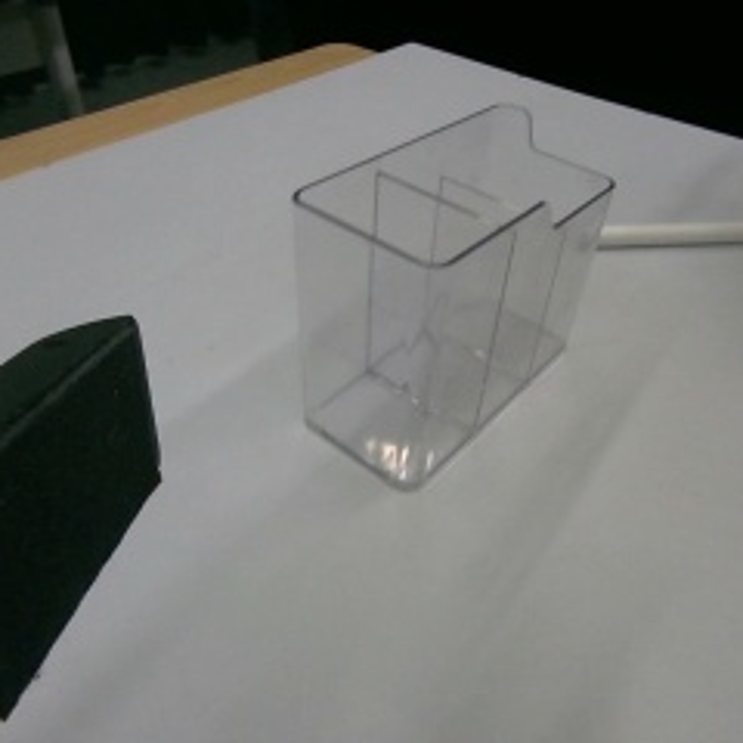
Query: Which is nearer to us in this shot, the container @ (450, 230) or the white pen @ (664, 233)?
Result: container
Query: 60 millimeters of clearance, enough for the container @ (450, 230)? True or false?
Result: false
Query: How long would a straight line from the container @ (450, 230) to the white pen @ (664, 233) be, in millimetres? Leave out the unit.
Result: 207
